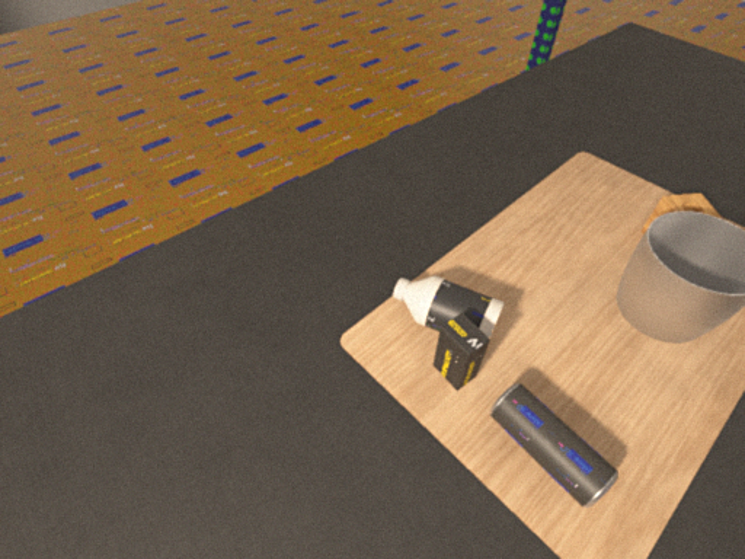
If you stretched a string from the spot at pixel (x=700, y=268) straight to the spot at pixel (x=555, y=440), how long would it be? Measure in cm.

36.5 cm.

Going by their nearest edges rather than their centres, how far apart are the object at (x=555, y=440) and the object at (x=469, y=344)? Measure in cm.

4.4 cm.

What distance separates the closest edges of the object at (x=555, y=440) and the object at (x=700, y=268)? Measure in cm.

19.9 cm.

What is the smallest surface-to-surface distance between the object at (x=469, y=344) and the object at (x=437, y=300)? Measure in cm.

0.6 cm.

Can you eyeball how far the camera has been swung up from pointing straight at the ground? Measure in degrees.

39°.

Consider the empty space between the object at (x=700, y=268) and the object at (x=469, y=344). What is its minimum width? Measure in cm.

22.8 cm.

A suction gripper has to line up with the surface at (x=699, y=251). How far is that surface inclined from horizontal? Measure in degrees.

86°.

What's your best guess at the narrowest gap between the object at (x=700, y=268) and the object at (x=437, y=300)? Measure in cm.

17.1 cm.

